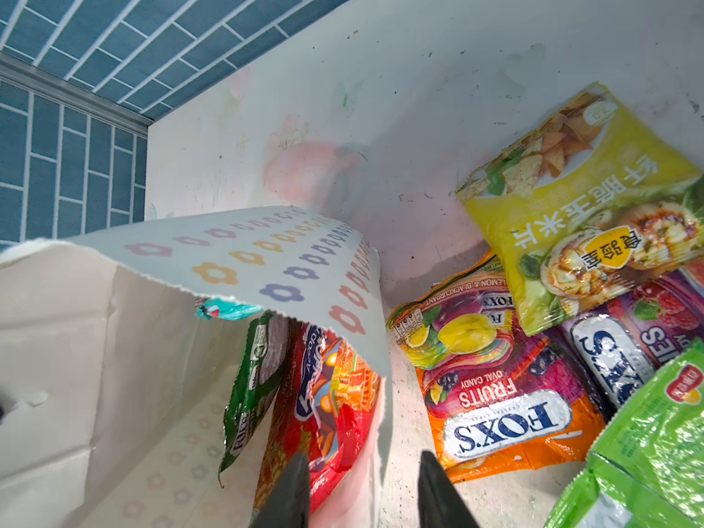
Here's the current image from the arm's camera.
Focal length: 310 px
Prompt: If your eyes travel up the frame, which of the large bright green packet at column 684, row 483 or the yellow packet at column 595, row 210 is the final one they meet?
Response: The yellow packet

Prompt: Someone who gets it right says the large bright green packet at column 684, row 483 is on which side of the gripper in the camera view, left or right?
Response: Right

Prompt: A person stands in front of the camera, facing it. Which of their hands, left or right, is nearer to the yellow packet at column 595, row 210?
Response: Left

